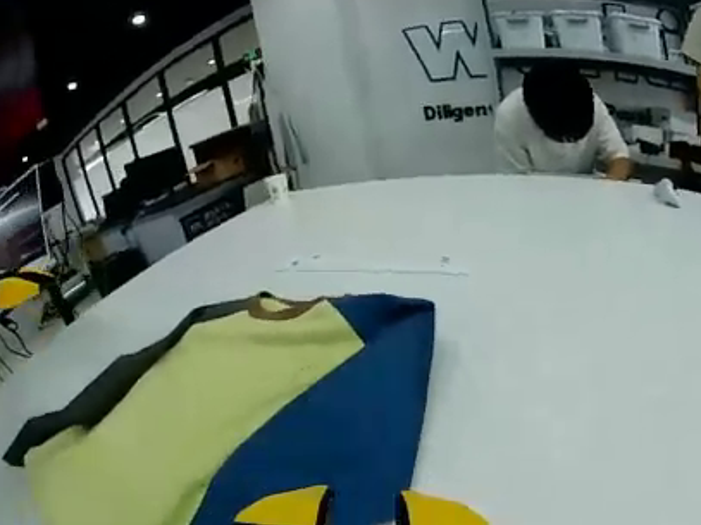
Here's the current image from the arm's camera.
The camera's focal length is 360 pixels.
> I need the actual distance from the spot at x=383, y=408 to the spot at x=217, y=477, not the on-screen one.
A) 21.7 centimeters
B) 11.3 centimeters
B
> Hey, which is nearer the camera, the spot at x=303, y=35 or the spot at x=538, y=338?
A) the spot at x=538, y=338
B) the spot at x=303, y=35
A
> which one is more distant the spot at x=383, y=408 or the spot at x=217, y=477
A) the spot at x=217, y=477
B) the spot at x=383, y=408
B
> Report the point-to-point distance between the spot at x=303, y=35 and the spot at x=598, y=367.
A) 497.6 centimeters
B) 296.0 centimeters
B
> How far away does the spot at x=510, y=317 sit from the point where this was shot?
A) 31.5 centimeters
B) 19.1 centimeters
A
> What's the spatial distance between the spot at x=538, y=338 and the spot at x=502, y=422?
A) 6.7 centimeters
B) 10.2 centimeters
B
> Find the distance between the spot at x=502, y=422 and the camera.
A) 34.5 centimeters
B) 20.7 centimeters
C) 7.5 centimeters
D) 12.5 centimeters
B
